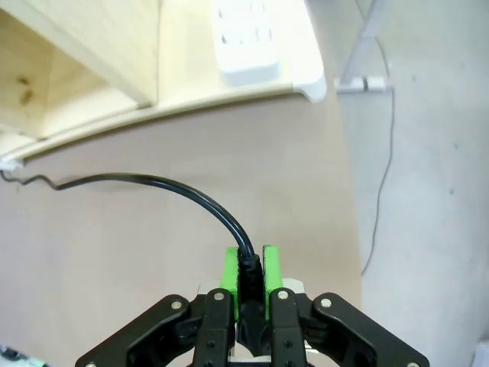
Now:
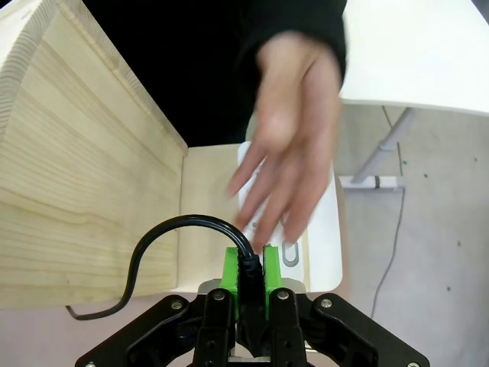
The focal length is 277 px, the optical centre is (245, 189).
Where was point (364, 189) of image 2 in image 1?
[353, 91]
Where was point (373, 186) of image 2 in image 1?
[361, 86]
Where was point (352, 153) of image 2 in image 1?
[337, 59]
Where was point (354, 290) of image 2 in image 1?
[356, 191]
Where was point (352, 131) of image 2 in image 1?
[334, 39]
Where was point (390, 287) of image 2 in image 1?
[393, 188]
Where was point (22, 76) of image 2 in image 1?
out of view
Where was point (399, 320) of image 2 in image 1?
[407, 222]
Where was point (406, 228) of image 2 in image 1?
[400, 128]
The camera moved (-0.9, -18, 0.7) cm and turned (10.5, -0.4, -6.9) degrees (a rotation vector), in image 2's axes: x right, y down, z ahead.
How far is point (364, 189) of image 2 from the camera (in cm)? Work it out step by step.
In image 1: (353, 91)
Lens distortion: too large to triangulate
Depth by eye ≈ 128.9 cm
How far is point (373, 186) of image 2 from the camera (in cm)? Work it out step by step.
In image 1: (361, 86)
Lens distortion: too large to triangulate
Depth by eye ≈ 124.8 cm
